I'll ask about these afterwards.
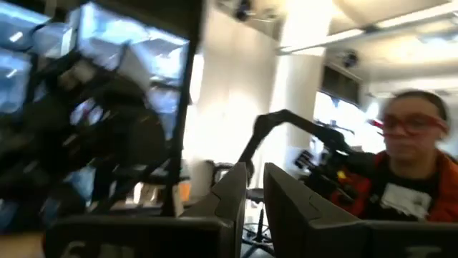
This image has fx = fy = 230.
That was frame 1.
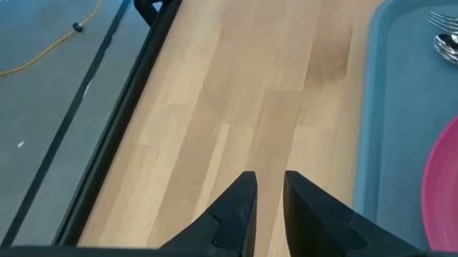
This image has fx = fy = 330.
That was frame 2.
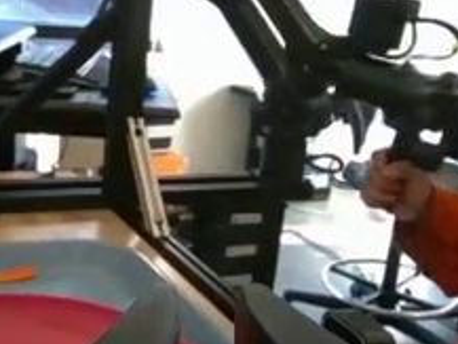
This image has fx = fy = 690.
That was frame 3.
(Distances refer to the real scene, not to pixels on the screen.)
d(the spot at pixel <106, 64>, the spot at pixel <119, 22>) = 0.09 metres
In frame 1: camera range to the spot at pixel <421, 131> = 0.50 metres
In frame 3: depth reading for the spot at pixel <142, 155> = 0.81 metres
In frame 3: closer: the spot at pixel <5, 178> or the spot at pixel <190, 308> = the spot at pixel <190, 308>
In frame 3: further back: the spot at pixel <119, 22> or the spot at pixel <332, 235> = the spot at pixel <332, 235>
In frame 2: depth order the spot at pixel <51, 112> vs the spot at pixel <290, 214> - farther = the spot at pixel <51, 112>
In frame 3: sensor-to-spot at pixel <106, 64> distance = 0.86 metres
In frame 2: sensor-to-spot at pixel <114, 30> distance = 2.23 metres
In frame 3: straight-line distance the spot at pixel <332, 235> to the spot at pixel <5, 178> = 2.43 metres
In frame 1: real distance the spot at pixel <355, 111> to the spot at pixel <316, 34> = 2.14 metres
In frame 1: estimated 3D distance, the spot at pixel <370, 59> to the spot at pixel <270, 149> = 2.73 metres
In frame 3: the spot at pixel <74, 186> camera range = 0.85 metres
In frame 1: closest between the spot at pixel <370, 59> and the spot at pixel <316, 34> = the spot at pixel <316, 34>
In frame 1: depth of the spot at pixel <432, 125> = 0.50 metres
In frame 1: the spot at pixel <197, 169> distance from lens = 3.45 metres
